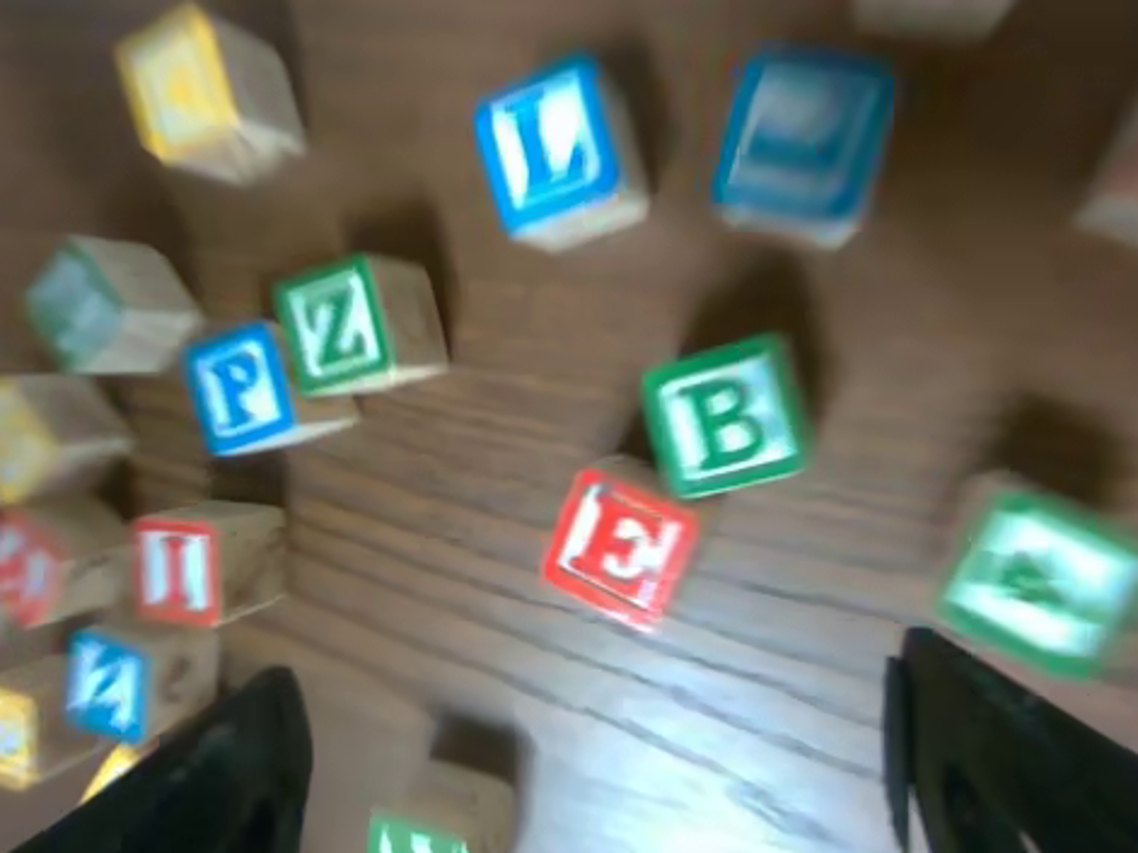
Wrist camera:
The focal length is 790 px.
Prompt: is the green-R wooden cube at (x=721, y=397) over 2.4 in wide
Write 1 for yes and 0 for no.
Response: 0

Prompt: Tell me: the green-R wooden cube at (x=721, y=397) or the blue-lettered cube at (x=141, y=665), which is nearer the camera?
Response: the green-R wooden cube

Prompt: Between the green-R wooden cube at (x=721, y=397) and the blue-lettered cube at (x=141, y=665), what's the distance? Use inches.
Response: 7.4 in

